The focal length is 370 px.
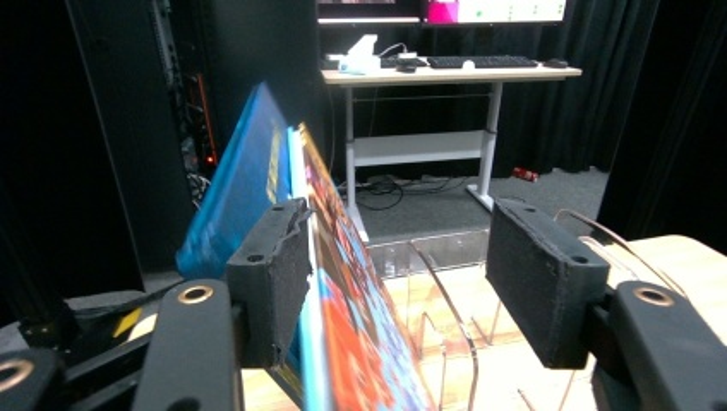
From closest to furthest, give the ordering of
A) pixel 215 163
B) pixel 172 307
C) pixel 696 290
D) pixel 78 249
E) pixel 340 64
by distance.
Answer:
pixel 172 307 < pixel 696 290 < pixel 78 249 < pixel 340 64 < pixel 215 163

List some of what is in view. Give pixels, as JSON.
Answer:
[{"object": "acrylic holder", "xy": [438, 276]}, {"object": "book", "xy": [343, 264]}]

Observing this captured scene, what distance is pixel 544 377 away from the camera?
36.5 centimetres

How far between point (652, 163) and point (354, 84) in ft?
3.65

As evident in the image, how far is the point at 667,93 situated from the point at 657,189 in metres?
0.33

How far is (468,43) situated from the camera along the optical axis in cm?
186.9

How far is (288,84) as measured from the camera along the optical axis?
5.046 feet

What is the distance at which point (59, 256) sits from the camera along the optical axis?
1134mm

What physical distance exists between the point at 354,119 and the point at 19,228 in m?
1.33

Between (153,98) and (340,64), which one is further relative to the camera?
(340,64)

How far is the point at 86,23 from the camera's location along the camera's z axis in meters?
1.05

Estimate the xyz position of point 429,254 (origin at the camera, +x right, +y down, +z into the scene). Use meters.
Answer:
(0.063, 0.047, 0.362)

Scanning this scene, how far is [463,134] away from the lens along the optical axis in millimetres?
1946

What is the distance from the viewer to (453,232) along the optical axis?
1.78 metres

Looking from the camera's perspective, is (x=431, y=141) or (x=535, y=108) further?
(x=535, y=108)

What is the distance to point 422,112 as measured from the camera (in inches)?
76.73

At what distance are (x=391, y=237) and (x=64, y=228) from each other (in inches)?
47.70

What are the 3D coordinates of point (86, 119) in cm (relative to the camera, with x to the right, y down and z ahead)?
(-74.9, -23.6, 99.4)
